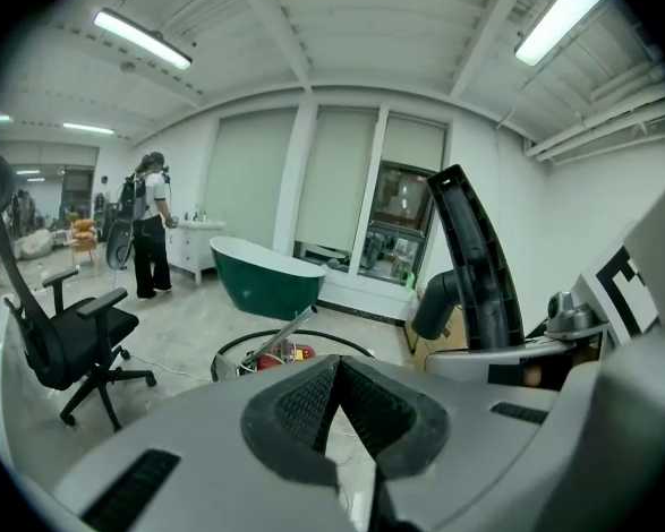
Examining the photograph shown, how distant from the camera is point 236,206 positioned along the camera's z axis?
2.16 m

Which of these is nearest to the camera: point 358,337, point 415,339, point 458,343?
point 458,343

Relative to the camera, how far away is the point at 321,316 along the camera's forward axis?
1.83 metres

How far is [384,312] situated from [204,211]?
9.866 feet

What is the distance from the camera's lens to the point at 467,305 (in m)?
0.13

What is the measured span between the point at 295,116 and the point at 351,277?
2.23 metres

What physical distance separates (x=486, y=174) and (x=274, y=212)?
8.410 feet

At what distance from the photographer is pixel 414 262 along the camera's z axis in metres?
2.01

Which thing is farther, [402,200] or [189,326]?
[402,200]

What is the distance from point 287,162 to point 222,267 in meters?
1.40

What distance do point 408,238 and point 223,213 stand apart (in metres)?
2.55

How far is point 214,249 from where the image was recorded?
4.648 feet

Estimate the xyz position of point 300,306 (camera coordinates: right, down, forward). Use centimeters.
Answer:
(-31.0, 39.1, 162.4)

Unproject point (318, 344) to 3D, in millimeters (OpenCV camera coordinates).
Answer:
(-118, 668, 1367)

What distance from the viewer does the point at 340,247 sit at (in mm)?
2047

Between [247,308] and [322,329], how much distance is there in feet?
2.54

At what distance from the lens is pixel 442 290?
0.509 feet

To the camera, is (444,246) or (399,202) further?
(399,202)

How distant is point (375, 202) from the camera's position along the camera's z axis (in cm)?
198.0

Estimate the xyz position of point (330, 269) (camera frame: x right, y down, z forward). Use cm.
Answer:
(-2.7, 4.6, 201.6)

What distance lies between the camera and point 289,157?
1.83 metres

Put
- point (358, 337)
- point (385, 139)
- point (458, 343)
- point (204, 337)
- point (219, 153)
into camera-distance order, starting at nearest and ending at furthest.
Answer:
point (458, 343), point (204, 337), point (358, 337), point (385, 139), point (219, 153)

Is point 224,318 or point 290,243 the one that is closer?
point 224,318
